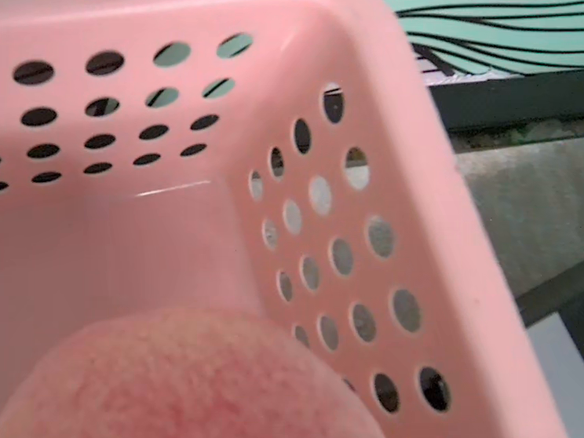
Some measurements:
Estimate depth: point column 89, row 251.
15.1 centimeters.

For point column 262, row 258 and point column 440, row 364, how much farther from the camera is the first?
5.3 centimeters.

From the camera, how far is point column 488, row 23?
22.2 centimeters.

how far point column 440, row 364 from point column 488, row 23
15.7 centimeters.

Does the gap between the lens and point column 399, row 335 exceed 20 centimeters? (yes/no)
No.

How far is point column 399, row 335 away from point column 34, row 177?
9.7 centimeters.

